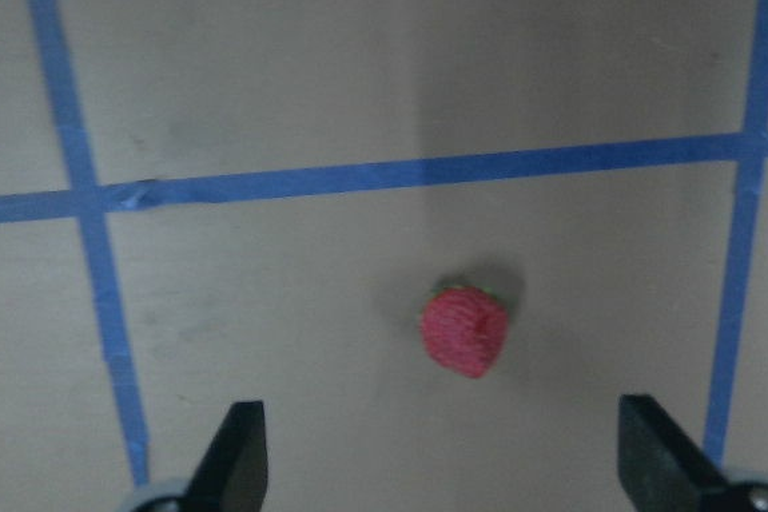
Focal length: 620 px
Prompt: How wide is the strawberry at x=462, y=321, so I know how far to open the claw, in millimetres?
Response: 29 millimetres

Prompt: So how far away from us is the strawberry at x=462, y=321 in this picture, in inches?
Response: 8.3 inches

